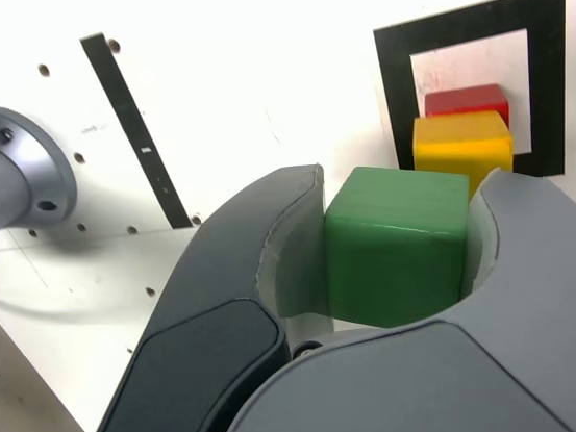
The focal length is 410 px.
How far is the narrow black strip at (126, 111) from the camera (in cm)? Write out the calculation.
Actual size ≈ 14.9 cm
Edge pixels: (90, 36), (183, 227)
Size in pixels = √((183 - 90)² + (227 - 36)²) = 212 px
Depth = focal length × actual size / size in pixels = 410 × 14.9 / 212 = 28.8 cm
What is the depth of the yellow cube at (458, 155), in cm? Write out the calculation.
Actual size ≈ 3.9 cm
Edge pixels: (415, 159), (512, 151)
Size in pixels = √((512 - 415)² + (159 - 151)²) = 97 px
Depth = focal length × actual size / size in pixels = 410 × 3.9 / 97 = 16.5 cm
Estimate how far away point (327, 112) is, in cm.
25.8
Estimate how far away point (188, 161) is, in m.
0.297
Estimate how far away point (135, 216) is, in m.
0.333
